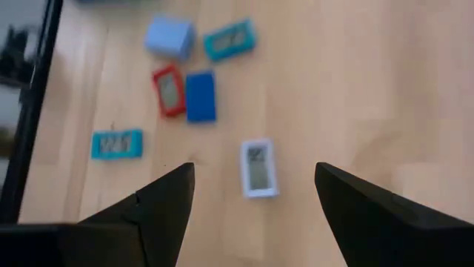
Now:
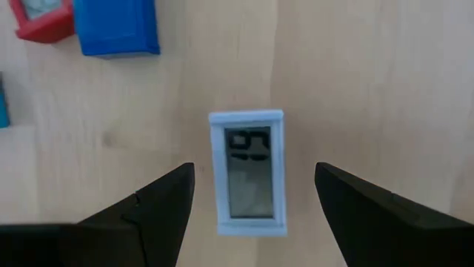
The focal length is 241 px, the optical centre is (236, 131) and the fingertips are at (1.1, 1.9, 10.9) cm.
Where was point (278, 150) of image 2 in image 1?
[270, 156]
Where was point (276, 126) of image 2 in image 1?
[269, 146]
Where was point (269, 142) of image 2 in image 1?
[265, 153]
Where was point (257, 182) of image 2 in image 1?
[260, 171]
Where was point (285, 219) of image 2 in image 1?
[275, 189]
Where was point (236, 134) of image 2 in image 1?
[252, 149]
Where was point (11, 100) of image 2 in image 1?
[144, 143]
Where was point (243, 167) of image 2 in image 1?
[255, 165]
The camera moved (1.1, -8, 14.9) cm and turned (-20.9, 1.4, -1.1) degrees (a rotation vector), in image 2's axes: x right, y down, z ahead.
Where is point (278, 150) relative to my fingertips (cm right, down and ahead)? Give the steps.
Same point in image 1: (270, 156)
Lens distortion: small
Corrected for the turn = (270, 156) rotated by (20.9, -1.4, 1.1) degrees = (265, 67)
Shift in y = 67 - 150 = -83 px
Pixels from centre = 67 - 131 = -64 px
Depth = (focal length · move down - pixels from centre · move ahead) / shift = (241 · (-8) - (-64) · 14.9) / (-83) = (-1928 - (-953.6)) / (-83) = -974.4 / (-83) = 11.7 cm
Right of the camera = (x - centre x) · depth / focal length = (278 - 236) · 11.7 / 241 = 2.0 cm
Down from the camera = (y - centre y) · depth / focal length = (150 - 131) · 11.7 / 241 = 0.9 cm
From the fingertips = (right, down, depth) - fingertips = (2.0, 0.9, 11.7) - (1.1, 1.9, 10.9) = (0.9, -1.0, 0.8) cm
Between the fingers? maybe
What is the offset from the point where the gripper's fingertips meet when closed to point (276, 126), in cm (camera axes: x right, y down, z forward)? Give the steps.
Same point in image 1: (269, 146)
Lens distortion: small
Corrected for the turn = (269, 146) rotated by (20.9, -1.4, 1.1) degrees = (265, 56)
Shift in y = 56 - 126 = -70 px
Pixels from centre = 56 - 131 = -75 px
Depth = (focal length · move down - pixels from centre · move ahead) / shift = (241 · (-8) - (-75) · 14.9) / (-70) = (-1928 - (-1117.5)) / (-70) = -810.5 / (-70) = 11.6 cm
Right of the camera = (x - centre x) · depth / focal length = (276 - 236) · 11.6 / 241 = 1.9 cm
Down from the camera = (y - centre y) · depth / focal length = (126 - 131) · 11.6 / 241 = -0.2 cm
From the fingertips = (right, down, depth) - fingertips = (1.9, -0.2, 11.6) - (1.1, 1.9, 10.9) = (0.8, -2.1, 0.7) cm
Between the fingers? maybe
